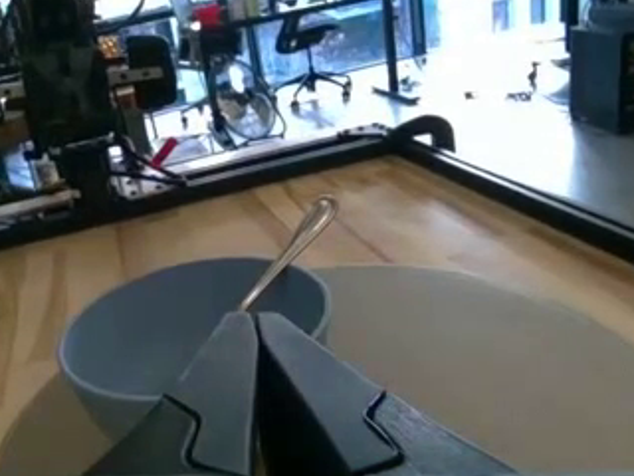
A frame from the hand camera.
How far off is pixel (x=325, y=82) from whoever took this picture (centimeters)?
491.1
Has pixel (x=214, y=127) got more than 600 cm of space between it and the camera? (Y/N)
N
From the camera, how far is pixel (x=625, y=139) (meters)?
3.326
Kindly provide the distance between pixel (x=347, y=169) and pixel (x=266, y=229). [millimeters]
180
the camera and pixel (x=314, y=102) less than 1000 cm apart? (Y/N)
Y
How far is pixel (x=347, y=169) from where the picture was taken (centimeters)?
78.5
